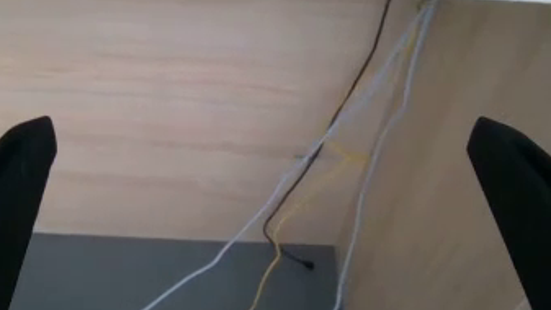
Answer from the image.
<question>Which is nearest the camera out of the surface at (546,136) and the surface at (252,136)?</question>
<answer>surface at (546,136)</answer>
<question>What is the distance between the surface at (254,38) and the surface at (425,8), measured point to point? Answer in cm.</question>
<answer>27.3</answer>
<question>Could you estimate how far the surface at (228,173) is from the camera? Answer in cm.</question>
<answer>114.5</answer>
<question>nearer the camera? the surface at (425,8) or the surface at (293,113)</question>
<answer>surface at (425,8)</answer>
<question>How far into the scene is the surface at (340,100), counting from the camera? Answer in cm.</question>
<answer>101.3</answer>
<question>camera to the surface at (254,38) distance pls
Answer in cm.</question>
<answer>91.3</answer>
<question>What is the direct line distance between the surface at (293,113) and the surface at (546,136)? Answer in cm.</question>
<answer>51.8</answer>
